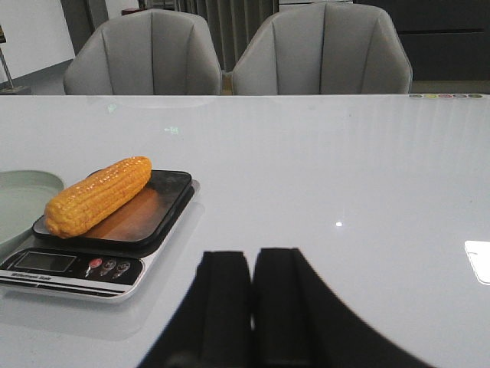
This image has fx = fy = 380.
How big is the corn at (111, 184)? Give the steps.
Physical size ≈ 13.3 cm
Endpoints: (48, 229), (148, 158)
Apparent size = √((148 - 48)² + (229 - 158)²) = 123 px
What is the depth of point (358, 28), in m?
1.038
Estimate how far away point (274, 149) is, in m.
0.610
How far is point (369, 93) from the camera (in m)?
1.028
